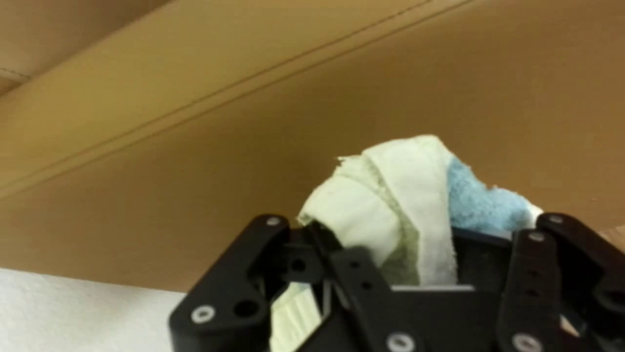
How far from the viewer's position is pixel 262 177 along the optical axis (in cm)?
23.9

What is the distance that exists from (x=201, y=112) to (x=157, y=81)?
0.04 meters

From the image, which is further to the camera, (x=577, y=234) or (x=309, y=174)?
(x=309, y=174)

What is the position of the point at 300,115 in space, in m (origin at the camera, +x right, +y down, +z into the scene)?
(-0.008, -0.034, 0.197)

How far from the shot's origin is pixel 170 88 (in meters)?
0.20

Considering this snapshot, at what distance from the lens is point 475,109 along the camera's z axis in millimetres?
202

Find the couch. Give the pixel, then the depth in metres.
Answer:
[219, 195], 0.252 metres

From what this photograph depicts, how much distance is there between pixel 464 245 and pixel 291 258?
61 mm

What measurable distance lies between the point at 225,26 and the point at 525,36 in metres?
0.15

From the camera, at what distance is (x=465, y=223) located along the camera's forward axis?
135mm

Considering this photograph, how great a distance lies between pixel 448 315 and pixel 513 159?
189 mm

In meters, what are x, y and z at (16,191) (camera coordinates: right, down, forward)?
(-0.195, 0.009, 0.234)

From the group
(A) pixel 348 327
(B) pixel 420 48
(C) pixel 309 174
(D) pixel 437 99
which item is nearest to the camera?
(A) pixel 348 327

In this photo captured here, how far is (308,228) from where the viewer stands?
0.13m

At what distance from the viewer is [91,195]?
0.24 m

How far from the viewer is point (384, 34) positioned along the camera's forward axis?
16.5cm

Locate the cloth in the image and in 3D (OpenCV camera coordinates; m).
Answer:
(408, 186), at (0.032, 0.003, 0.124)

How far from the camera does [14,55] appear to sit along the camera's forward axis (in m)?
0.29

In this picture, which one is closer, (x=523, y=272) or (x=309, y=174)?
(x=523, y=272)
